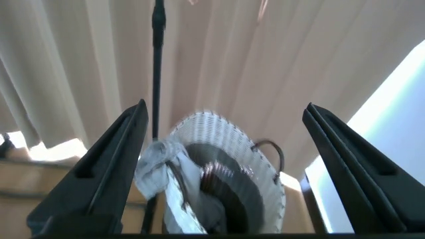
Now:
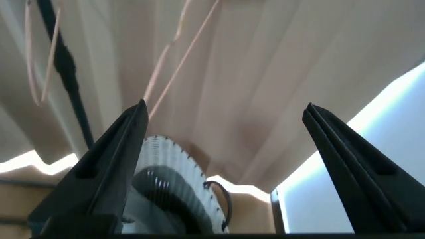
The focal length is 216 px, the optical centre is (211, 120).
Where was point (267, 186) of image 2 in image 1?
[295, 171]
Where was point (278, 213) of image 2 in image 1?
[311, 197]
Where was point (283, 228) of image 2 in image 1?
[319, 209]
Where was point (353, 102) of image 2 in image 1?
[377, 70]
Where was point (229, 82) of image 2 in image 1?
[264, 57]
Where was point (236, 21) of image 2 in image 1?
out of view
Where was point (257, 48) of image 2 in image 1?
[290, 21]
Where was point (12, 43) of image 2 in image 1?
[91, 21]
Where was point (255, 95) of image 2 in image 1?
[287, 70]
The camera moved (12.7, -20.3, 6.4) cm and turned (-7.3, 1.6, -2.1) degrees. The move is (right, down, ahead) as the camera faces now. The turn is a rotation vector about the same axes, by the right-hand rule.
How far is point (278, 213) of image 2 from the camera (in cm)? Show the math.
In image 1: (311, 197)
Lens distortion: small
Without the rotation = (311, 197) rotated by (7.3, -1.6, 2.1) degrees = (298, 170)
Disparity in y = 170 - 213 = -43 px
Pixels from centre = 170 - 120 = 50 px
Depth = (focal length × move down - pixels from centre × move ahead) / disparity = (216 × (-20.3) - 50 × 6.4) / (-43) = (-4384.8 - 320) / (-43) = -4704.8 / (-43) = 109.4 cm
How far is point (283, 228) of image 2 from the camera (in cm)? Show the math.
In image 1: (319, 209)
Lens distortion: small
Without the rotation = (319, 209) rotated by (7.3, -1.6, 2.1) degrees = (304, 181)
Disparity in y = 181 - 228 = -47 px
Pixels from centre = 181 - 120 = 61 px
Depth = (focal length × move down - pixels from centre × move ahead) / disparity = (216 × (-20.3) - 61 × 6.4) / (-47) = (-4384.8 - 390.4) / (-47) = -4775.2 / (-47) = 101.6 cm
